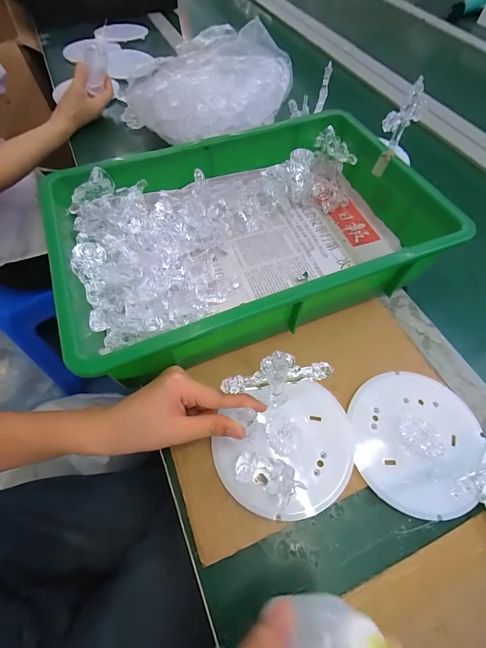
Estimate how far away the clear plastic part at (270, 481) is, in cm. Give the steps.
Edges: (238, 456), (295, 493)
True span ≈ 6.0 cm
Span in pixels = √((295 - 238)² + (493 - 456)²) = 68 px
Focal length ≈ 310 px
Distance from the camera = focal length × true span / span in pixels = 310 × 6.0 / 68 = 27.4 cm
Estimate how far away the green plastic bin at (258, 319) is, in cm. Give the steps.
Edges: (56, 317), (474, 223)
True span ≈ 52.2 cm
Span in pixels = √((474 - 56)² + (317 - 223)²) = 428 px
Distance from the camera = focal length × true span / span in pixels = 310 × 52.2 / 428 = 37.8 cm
